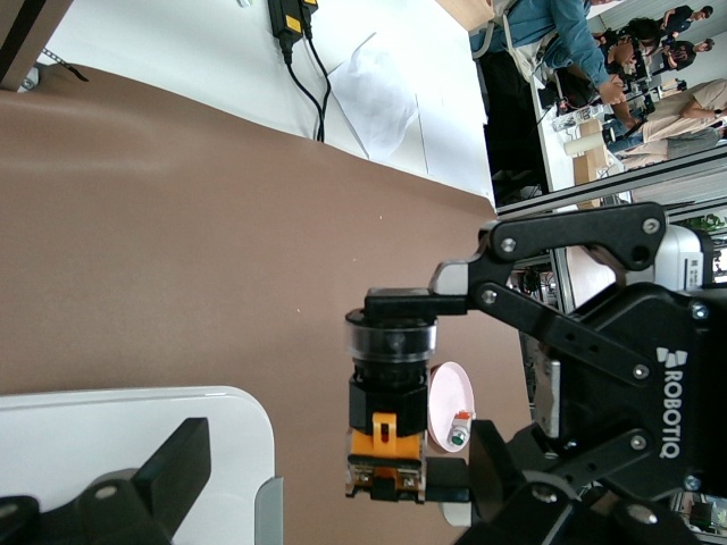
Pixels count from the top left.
<question>Would you say the spot at pixel column 519, row 517 lies more than 8 inches from where the camera is?
A) No
B) Yes</question>
<answer>A</answer>
<question>Need depth of the spot at pixel column 86, row 437 from the camera.
A) 12 inches
B) 17 inches</question>
<answer>A</answer>
<question>Which is the closer of the two, the spot at pixel column 243, row 484 or the spot at pixel column 251, row 170?
A) the spot at pixel column 251, row 170
B) the spot at pixel column 243, row 484</question>
<answer>B</answer>
<question>Tell me the distance from the viewpoint to the spot at pixel column 648, row 410.
A) 7 inches
B) 29 inches
C) 14 inches
D) 3 inches</question>
<answer>A</answer>
